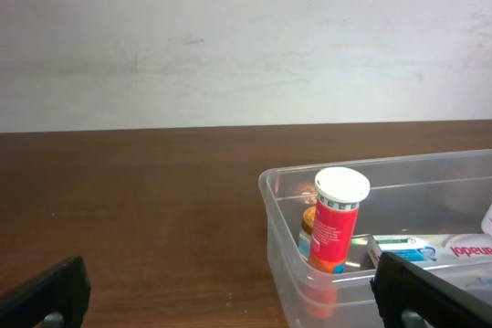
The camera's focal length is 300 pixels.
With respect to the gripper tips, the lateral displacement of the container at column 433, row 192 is 21.9 cm to the right.
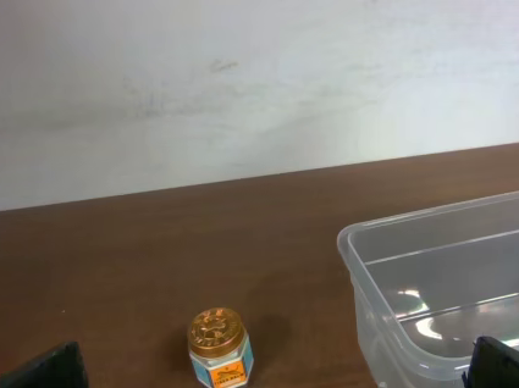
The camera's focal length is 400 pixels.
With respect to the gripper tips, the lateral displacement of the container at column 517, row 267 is 19.5 cm to the right.
